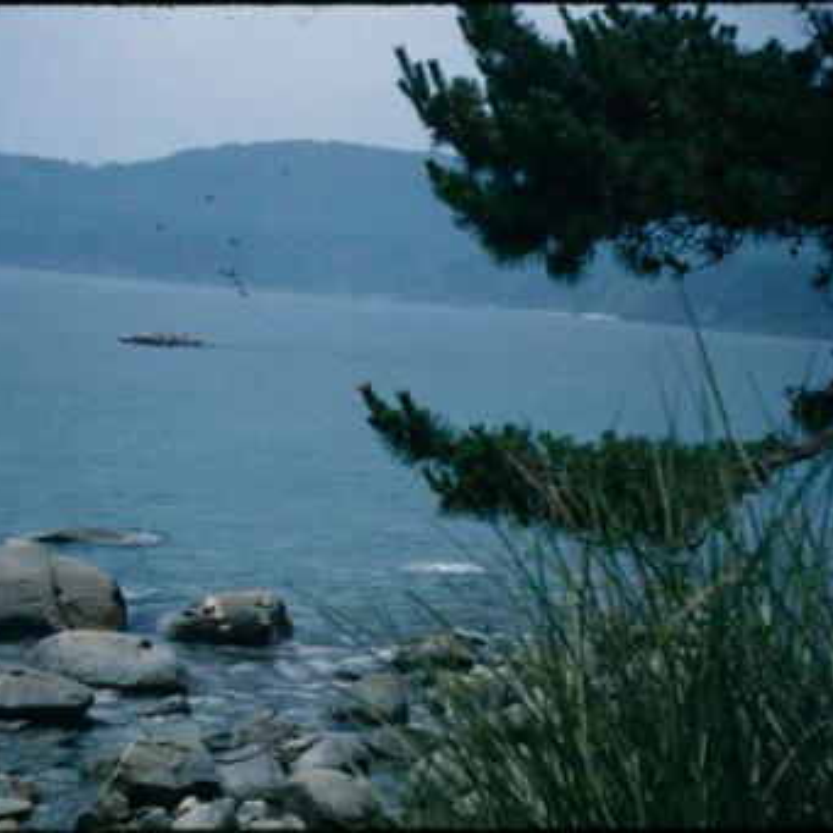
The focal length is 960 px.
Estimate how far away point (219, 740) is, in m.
9.594
